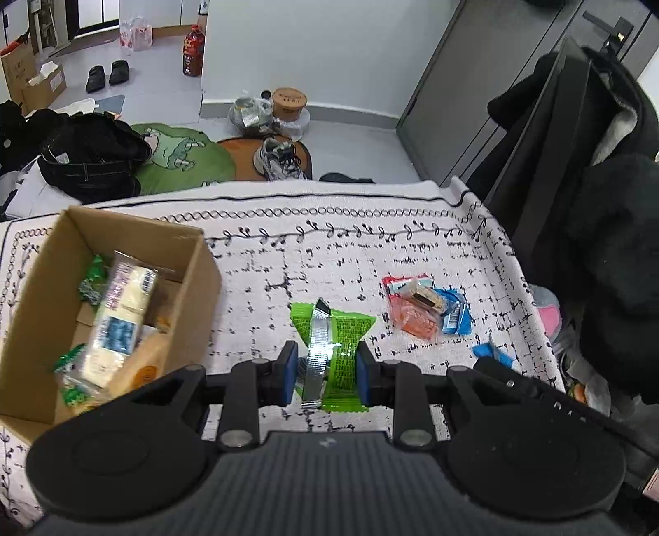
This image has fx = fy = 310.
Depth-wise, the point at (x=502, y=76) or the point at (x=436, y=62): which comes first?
The point at (x=502, y=76)
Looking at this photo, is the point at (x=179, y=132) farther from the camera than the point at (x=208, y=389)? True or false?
True
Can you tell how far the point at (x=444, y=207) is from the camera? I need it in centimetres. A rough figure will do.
43 centimeters
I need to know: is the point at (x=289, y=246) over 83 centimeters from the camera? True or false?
False
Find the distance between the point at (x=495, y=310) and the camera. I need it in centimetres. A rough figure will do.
36 centimeters
